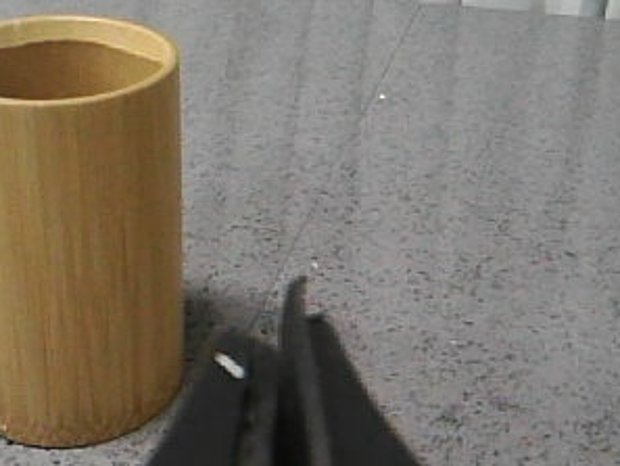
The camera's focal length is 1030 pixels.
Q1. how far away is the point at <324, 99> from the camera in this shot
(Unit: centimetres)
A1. Roughly 63.4 centimetres.

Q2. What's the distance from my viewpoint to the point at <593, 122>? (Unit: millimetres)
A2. Roughly 613 millimetres.

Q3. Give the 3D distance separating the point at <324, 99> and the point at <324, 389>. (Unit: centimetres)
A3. Roughly 54.5 centimetres.

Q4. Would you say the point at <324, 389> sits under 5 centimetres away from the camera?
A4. No.

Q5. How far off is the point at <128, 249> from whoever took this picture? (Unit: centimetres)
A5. Roughly 33.3 centimetres.

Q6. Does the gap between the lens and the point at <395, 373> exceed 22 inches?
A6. No.

